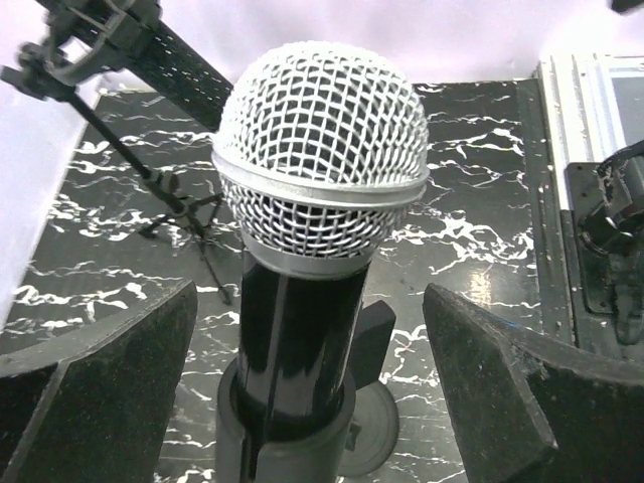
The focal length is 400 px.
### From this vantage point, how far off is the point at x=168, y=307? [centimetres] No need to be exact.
It's about 12 cm away.

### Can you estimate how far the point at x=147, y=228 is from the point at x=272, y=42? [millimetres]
About 339 mm.

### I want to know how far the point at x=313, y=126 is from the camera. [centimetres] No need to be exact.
About 8 cm.

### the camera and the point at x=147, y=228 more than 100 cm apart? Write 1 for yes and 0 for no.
0

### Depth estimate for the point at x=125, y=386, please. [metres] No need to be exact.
The depth is 0.09 m.

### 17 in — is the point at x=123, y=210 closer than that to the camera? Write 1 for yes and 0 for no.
0

